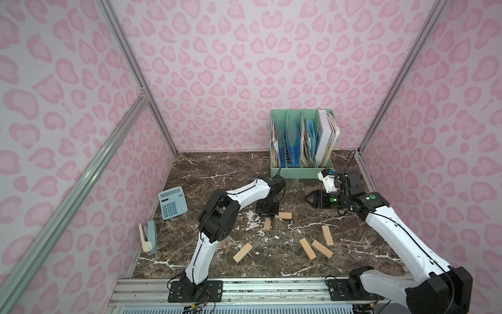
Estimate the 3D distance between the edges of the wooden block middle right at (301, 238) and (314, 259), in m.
0.09
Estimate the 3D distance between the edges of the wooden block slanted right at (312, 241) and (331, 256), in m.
0.10
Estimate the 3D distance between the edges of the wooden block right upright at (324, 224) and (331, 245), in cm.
9.3
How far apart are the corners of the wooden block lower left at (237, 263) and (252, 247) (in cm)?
8.6
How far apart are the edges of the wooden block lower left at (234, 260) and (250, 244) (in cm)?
9.1
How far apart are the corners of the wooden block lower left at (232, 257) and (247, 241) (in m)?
0.09
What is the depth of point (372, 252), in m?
0.84
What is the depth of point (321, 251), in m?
0.84
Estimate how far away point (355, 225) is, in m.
0.92
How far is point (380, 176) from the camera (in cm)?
110.6
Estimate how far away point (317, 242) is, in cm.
86.3
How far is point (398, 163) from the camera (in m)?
0.97
